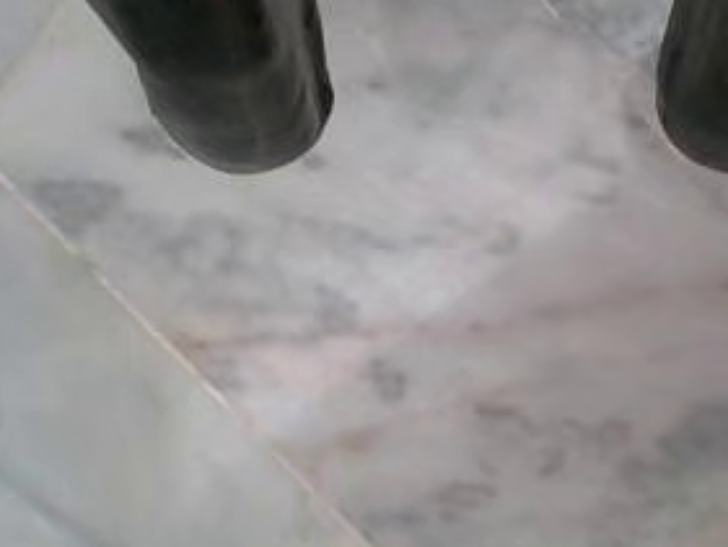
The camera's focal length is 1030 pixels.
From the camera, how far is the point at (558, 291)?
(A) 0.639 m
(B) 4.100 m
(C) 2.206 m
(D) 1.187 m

A

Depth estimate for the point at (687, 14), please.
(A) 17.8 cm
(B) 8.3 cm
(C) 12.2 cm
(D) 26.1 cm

B

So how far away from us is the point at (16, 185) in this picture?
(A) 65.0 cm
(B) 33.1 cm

A

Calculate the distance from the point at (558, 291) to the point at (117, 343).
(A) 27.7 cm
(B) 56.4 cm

A

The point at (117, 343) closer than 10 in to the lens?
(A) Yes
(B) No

B

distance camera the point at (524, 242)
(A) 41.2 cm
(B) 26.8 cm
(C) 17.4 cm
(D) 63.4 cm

D

